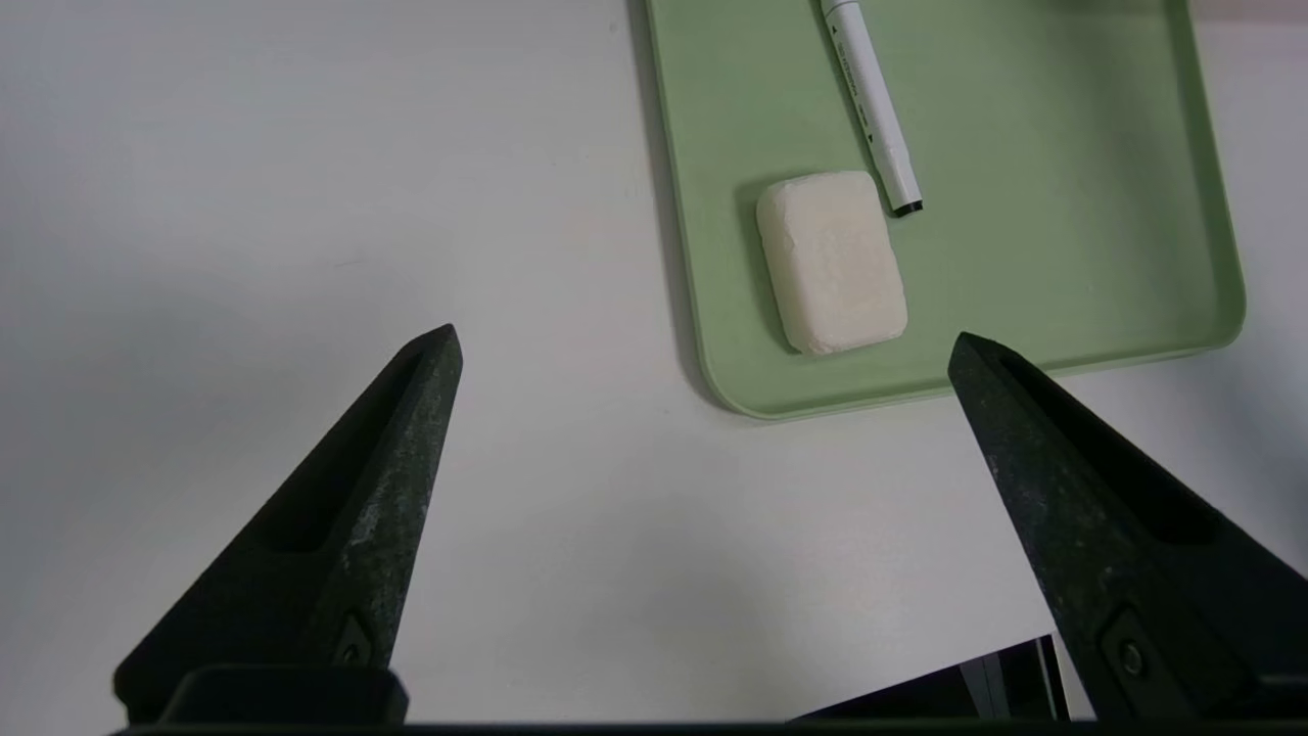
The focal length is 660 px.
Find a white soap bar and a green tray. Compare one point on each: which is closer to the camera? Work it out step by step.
White soap bar: at (833, 264), depth ≈ 31.2 cm
Green tray: at (1065, 248), depth ≈ 39.2 cm
Comparison: 31.2 < 39.2
Closer: white soap bar
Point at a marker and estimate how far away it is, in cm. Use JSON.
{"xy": [874, 90], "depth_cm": 34.6}
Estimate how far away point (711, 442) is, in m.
0.316
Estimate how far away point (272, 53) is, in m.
0.276
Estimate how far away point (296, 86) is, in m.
0.278
